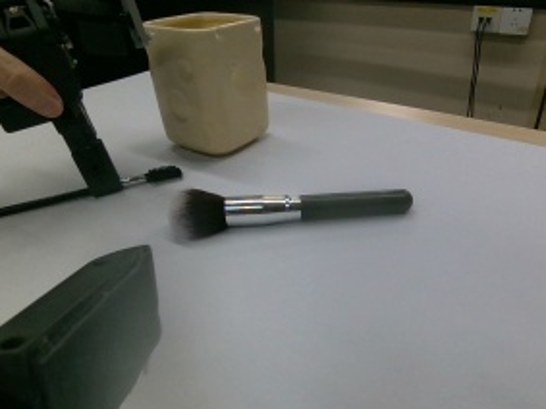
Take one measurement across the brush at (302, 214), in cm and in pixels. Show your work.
True span ≈ 15.9 cm
Edge pixels: (172, 214), (404, 214)
Span in the image = 404 - 172 = 232 px
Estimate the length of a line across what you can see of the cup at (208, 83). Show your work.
True span ≈ 9.7 cm
Edge pixels: (155, 89), (264, 77)
Span in the image = √((264 - 155)² + (89 - 77)²) = 110 px
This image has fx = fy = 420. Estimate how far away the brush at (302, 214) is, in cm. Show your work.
Depth = focal length × true span / span in the image = 420 × 15.9 / 232 = 28.8 cm
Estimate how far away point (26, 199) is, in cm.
32.9
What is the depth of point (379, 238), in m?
0.276
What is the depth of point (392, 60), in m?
1.509
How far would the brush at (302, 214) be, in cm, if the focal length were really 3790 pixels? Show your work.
Depth = focal length × true span / span in the image = 3790 × 15.9 / 232 = 259.7 cm
